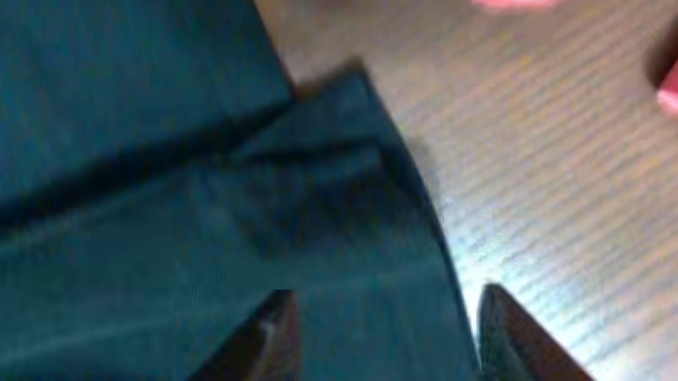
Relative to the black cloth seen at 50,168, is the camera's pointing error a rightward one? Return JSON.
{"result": "yes"}
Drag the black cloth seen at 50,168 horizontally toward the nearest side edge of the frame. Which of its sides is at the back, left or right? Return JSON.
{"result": "right"}
